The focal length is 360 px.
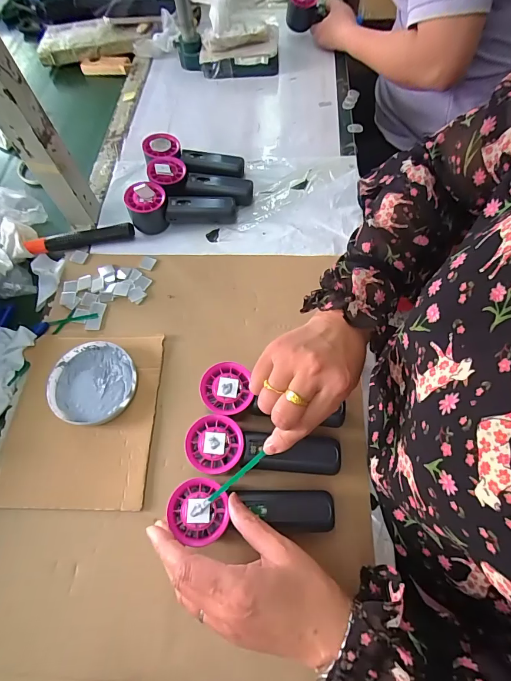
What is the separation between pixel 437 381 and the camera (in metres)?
0.236

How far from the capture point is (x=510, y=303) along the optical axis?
20.6 cm

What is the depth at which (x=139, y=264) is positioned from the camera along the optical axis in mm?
524

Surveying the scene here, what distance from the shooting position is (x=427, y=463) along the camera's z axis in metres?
0.225

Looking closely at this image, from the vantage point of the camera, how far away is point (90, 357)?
17.65 inches

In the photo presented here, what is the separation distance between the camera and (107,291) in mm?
496

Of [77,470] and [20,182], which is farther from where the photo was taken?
[20,182]

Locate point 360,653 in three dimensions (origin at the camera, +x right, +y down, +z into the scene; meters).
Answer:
(0.071, 0.212, 0.242)

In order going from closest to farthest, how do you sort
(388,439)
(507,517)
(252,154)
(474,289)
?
(507,517) → (474,289) → (388,439) → (252,154)

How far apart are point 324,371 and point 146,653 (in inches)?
12.14

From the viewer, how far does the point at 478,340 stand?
22.1 cm

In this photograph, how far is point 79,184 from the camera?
20.36 inches

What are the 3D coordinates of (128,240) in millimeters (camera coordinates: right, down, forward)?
(-192, -151, 538)

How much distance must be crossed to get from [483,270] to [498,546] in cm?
15.6

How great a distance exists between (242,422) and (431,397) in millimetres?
229

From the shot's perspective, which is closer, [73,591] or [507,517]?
[507,517]

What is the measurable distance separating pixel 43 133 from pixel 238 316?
1.076 ft

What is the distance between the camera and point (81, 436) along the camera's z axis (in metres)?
0.411

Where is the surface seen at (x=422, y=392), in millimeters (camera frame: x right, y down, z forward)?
(115, 36, 246)

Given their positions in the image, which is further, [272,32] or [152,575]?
[272,32]

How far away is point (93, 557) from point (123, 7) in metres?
1.041

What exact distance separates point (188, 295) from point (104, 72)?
24.68 inches

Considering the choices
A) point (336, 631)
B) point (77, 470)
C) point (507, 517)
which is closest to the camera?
point (507, 517)
